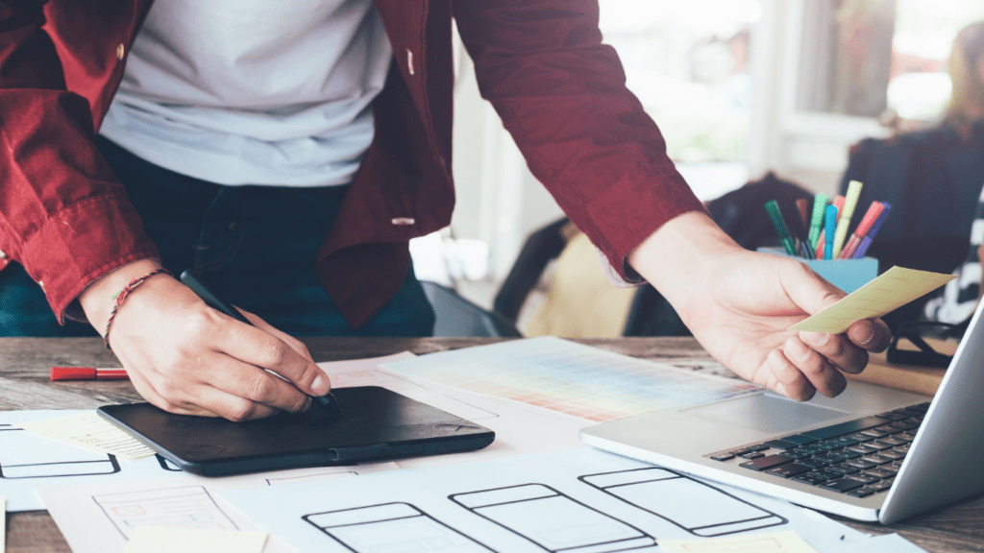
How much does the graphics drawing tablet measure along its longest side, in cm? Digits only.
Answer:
24.8
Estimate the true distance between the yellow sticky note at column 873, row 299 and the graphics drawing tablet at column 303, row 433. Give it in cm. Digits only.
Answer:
37.5
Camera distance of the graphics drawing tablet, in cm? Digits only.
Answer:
84.9
